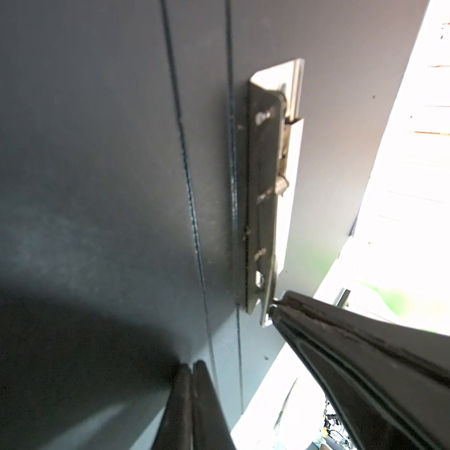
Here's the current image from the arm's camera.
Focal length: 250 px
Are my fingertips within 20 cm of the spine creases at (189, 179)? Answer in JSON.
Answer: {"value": true}
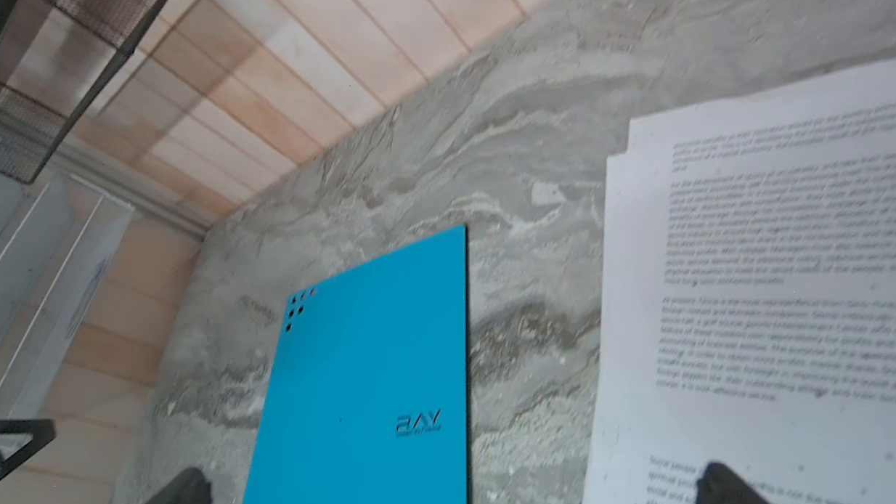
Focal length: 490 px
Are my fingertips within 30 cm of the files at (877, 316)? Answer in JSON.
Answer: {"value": true}
